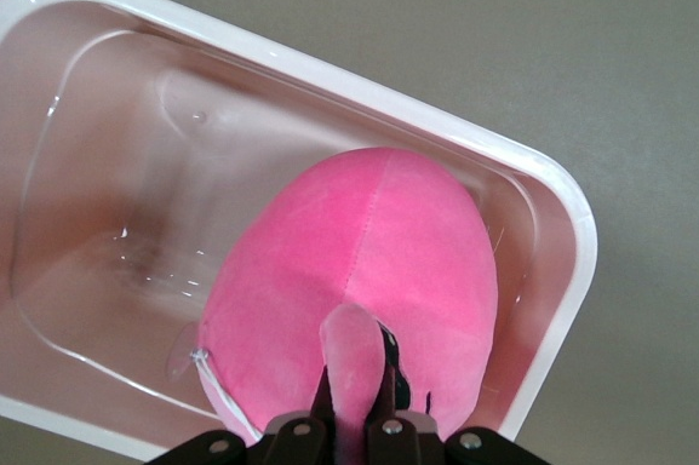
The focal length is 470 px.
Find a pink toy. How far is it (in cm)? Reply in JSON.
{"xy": [374, 239], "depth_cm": 19.4}
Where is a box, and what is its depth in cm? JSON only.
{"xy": [156, 121], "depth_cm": 35.7}
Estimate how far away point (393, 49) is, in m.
0.365
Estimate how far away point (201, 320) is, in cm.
20.2
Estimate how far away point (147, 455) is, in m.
0.261
